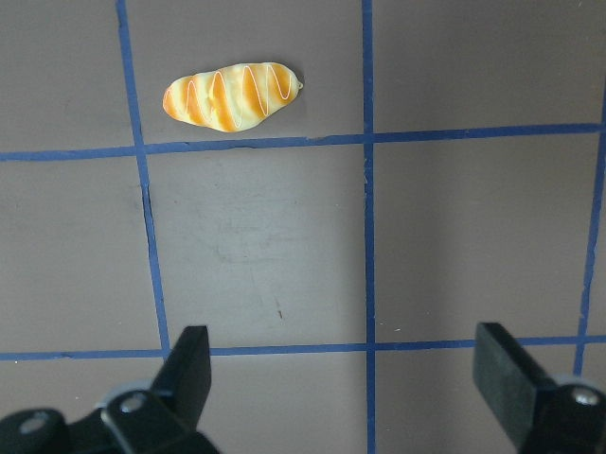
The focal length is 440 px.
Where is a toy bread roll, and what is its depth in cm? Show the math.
Pixel: (232, 98)
Endpoints: (168, 114), (300, 83)
Size in the image = √((300 − 168)² + (114 − 83)²) = 136 px
True size ≈ 13.1 cm
Distance from the camera = focal length × true size / size in the image = 440 × 13.1 / 136 = 42.4 cm
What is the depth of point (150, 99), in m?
0.447
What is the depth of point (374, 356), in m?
0.513
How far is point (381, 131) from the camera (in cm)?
44.9
